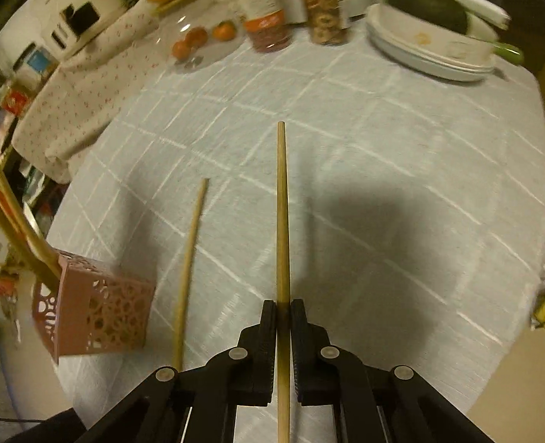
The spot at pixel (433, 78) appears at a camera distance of 19.9 centimetres.
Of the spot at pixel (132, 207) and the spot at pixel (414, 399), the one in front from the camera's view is the spot at pixel (414, 399).
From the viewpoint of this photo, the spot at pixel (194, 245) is 20.6 centimetres away.
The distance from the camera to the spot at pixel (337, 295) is 16.2 centimetres.
